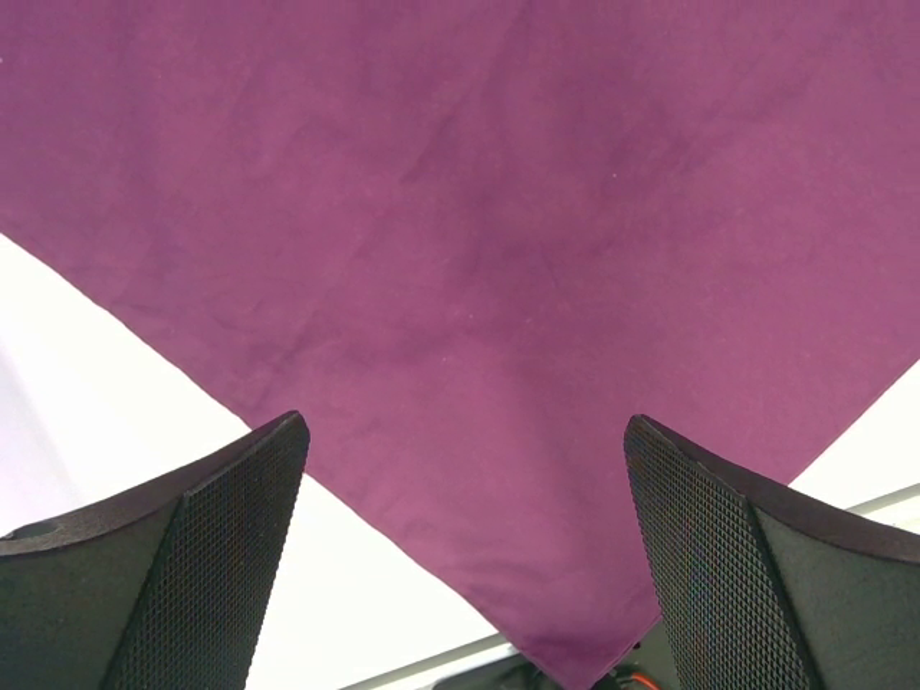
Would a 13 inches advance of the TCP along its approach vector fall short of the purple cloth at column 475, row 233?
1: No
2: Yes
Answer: 1
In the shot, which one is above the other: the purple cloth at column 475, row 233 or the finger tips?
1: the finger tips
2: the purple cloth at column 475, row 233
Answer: 2
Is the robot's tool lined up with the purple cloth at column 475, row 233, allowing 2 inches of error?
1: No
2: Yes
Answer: 1
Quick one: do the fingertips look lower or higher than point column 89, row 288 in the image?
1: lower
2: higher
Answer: 1
